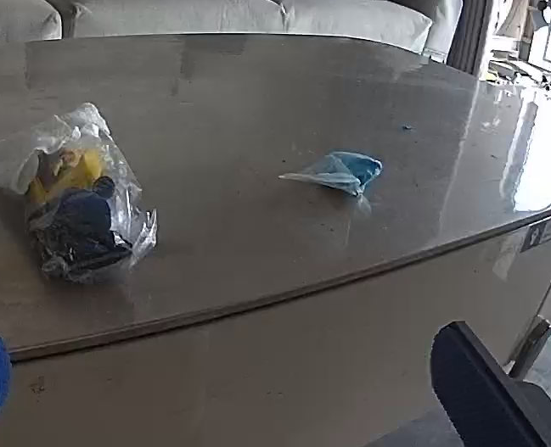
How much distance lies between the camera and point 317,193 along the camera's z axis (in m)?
0.38

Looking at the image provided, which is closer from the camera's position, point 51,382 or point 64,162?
point 51,382

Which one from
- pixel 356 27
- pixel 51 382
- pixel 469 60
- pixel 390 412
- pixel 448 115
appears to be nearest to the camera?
pixel 51 382

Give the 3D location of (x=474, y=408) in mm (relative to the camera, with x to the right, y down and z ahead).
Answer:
(39, 36, 92)

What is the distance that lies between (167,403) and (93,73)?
44.5 centimetres

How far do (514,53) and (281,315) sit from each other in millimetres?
3806

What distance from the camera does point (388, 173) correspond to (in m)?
0.43

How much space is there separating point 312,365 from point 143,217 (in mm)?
151

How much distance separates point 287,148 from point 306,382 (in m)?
0.20

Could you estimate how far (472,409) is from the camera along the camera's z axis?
92 mm

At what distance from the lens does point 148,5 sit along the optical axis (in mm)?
1320

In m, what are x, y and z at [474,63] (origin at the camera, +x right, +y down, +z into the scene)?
(0.916, -0.708, 2.166)

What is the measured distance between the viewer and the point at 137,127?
44.8 cm

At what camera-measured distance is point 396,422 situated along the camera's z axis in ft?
1.57

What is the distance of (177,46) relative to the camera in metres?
0.75

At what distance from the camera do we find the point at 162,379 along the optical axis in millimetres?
265

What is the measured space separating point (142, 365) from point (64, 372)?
0.134 ft

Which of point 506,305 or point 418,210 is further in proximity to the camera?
point 506,305

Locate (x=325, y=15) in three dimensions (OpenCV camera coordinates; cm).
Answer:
(18.2, -70.5, 167.9)

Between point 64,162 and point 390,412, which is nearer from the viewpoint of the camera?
point 64,162

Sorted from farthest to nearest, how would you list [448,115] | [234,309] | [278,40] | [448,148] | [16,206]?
[278,40] > [448,115] > [448,148] > [16,206] > [234,309]

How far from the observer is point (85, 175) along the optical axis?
27.0 cm

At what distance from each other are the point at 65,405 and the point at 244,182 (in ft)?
0.68
